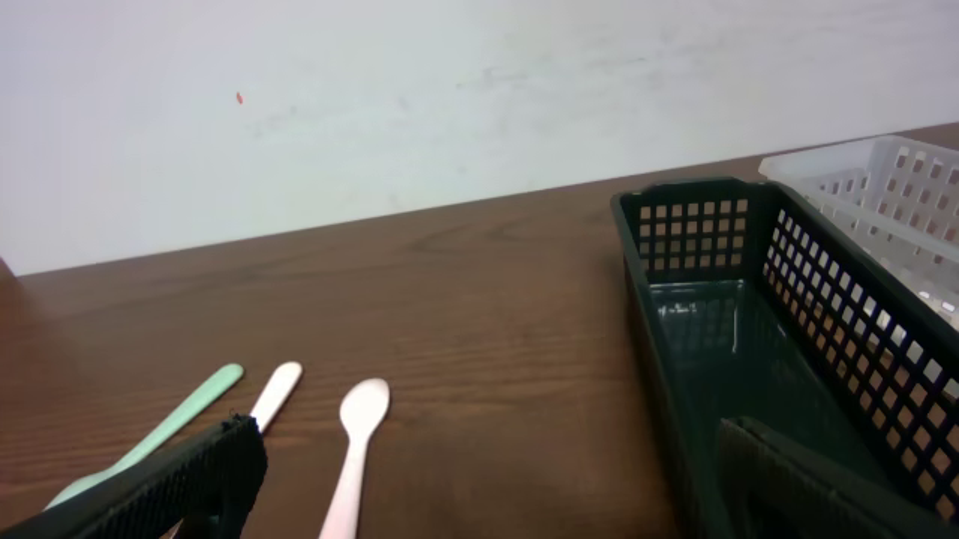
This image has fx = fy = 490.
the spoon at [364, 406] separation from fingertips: 25.9cm
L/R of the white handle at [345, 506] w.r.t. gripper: Left
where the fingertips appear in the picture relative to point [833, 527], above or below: Above
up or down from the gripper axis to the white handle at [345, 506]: Down
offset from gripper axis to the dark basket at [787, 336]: Right 21.3cm; down 11.7cm
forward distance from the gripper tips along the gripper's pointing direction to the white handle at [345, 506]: 11.6cm
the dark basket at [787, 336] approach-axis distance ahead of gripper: 21.2cm
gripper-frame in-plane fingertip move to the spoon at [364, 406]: Left 8.0cm; down 15.9cm
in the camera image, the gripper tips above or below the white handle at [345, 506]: Above
